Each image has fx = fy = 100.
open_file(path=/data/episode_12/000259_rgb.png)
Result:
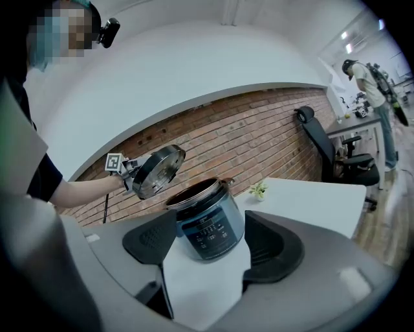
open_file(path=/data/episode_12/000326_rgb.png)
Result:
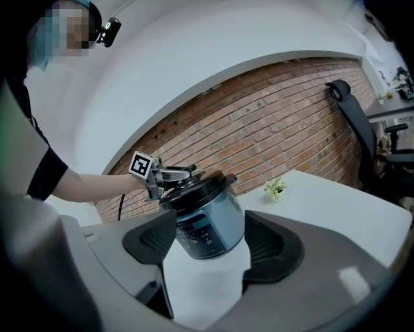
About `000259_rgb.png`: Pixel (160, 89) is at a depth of 500 mm.
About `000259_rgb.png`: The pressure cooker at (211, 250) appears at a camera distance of 206 mm.
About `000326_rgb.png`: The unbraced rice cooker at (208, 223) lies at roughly 202 mm from the camera.
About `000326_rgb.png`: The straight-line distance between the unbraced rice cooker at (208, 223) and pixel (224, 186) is 105 mm.
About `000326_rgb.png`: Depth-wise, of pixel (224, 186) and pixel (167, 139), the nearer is pixel (224, 186).
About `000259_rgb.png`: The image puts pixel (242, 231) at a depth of 266 mm.
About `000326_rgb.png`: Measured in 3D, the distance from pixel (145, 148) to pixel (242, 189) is 784 mm.
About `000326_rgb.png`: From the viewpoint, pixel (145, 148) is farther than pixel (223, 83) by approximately 178 mm.
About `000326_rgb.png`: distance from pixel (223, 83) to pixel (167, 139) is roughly 537 mm
